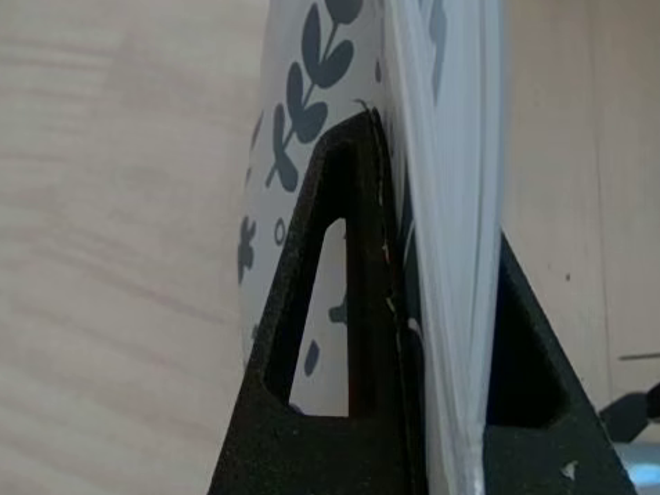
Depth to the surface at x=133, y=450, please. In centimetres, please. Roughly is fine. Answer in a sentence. By my estimate, the surface at x=133, y=450 is 23 cm from the camera.
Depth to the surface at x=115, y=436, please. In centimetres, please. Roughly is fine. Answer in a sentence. By my estimate, the surface at x=115, y=436 is 23 cm from the camera.
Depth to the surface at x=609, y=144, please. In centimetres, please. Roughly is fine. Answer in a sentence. By my estimate, the surface at x=609, y=144 is 130 cm from the camera.
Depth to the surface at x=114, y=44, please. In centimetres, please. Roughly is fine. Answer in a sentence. By my estimate, the surface at x=114, y=44 is 30 cm from the camera.
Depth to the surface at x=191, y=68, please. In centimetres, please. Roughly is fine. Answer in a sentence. By my estimate, the surface at x=191, y=68 is 30 cm from the camera.
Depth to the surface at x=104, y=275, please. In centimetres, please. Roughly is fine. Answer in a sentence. By my estimate, the surface at x=104, y=275 is 26 cm from the camera.
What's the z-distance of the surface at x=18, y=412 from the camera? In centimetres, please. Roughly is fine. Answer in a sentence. From where the picture was taken, the surface at x=18, y=412 is about 23 cm away.
